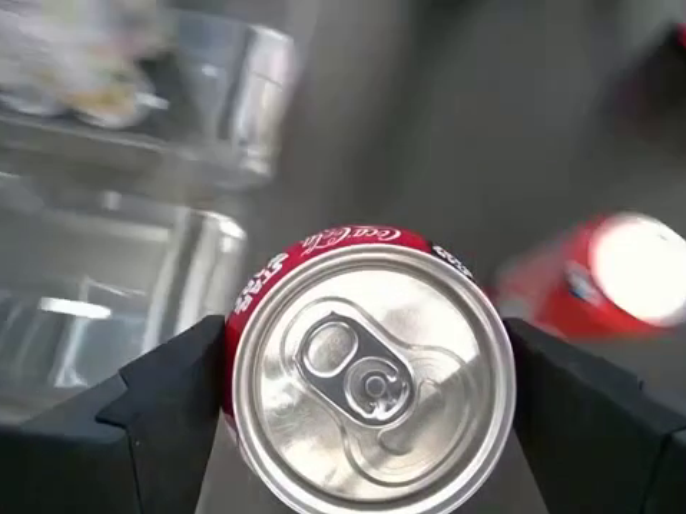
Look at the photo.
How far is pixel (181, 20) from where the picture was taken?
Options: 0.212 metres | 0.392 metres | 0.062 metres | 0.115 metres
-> 0.392 metres
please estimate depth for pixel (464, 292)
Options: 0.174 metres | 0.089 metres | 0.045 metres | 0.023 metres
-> 0.089 metres
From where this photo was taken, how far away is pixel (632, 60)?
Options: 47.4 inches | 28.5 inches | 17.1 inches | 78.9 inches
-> 17.1 inches
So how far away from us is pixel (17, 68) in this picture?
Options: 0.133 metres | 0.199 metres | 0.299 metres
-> 0.299 metres
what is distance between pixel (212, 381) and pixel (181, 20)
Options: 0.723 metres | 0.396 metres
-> 0.396 metres
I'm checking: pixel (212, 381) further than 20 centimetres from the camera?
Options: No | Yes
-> No
